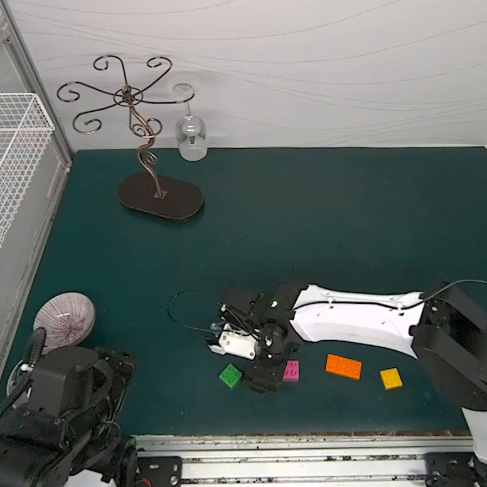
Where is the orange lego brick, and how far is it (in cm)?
(349, 369), 86.4 cm
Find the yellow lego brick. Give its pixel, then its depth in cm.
(391, 377), 85.5 cm
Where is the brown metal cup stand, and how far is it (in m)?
(169, 196), 1.122 m
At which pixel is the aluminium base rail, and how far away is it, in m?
(385, 474), 0.764 m
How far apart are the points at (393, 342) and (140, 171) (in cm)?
72.5
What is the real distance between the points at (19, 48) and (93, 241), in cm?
45.2
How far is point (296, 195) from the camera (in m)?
1.165
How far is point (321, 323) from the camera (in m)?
0.593
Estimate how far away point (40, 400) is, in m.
0.494
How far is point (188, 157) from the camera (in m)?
1.022
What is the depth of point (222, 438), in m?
0.811
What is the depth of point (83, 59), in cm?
101.3
